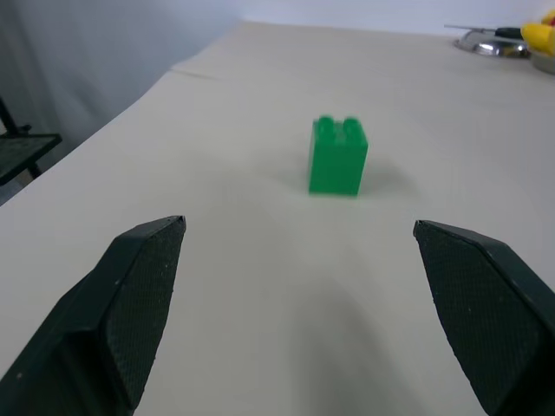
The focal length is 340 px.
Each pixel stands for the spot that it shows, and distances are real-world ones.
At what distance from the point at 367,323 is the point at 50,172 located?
0.251 meters

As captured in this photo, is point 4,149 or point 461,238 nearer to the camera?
point 461,238

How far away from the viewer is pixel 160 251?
83mm

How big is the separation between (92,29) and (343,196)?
2.918 ft

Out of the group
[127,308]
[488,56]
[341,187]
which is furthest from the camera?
[488,56]

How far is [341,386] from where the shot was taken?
129 millimetres

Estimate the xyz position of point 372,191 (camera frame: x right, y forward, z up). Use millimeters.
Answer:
(67, 243, 13)

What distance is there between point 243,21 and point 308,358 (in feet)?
2.686

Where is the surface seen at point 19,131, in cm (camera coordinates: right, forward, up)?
(-67.6, 88.2, 20.5)

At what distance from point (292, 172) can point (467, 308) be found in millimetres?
196

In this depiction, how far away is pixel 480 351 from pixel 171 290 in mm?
74

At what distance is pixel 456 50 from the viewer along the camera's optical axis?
1.988ft

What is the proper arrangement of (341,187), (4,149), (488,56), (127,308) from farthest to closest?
(4,149) → (488,56) → (341,187) → (127,308)

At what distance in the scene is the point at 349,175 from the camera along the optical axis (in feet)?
0.758

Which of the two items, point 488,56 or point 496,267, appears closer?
point 496,267

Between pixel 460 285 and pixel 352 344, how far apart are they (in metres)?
0.074

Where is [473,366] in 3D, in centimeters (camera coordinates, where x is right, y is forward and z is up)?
(4.2, 7.3, -3.4)

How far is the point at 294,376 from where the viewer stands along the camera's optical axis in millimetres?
131

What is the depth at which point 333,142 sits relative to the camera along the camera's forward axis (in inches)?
8.68

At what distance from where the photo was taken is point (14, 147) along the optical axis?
2.715ft

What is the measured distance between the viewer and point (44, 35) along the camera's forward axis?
0.853 metres

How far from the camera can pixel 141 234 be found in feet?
0.257

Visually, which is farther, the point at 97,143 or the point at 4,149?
the point at 4,149
